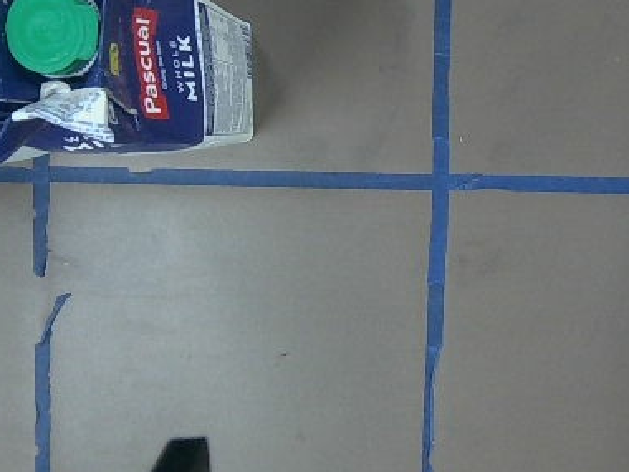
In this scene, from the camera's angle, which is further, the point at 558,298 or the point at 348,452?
the point at 348,452

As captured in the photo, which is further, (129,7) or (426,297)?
(426,297)

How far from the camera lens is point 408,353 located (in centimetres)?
48.1

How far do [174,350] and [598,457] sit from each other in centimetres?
27.2

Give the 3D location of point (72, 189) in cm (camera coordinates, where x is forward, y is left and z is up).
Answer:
(48.9, 14.9, 2.9)

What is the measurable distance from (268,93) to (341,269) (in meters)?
0.116

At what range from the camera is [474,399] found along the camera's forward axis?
48.1 centimetres

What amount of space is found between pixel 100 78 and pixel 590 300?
32.2 cm

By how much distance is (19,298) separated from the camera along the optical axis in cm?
50.4

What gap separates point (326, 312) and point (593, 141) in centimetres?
19.3

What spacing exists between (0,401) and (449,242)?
301 millimetres

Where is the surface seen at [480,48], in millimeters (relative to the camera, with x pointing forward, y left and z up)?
(445, -99, 111)

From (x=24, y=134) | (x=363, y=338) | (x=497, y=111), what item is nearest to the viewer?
(x=24, y=134)

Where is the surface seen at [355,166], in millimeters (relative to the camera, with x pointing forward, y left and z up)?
(466, -25, 42)

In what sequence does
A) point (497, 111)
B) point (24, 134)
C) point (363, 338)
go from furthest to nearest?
point (363, 338)
point (497, 111)
point (24, 134)

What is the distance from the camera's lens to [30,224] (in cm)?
49.6

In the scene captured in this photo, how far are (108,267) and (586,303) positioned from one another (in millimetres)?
296

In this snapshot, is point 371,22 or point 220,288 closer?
point 371,22

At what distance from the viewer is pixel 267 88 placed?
1.523 feet

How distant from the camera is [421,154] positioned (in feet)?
1.509

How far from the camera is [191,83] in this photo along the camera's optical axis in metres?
0.329

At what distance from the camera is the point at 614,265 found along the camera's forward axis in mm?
457

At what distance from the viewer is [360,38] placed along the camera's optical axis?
17.83 inches
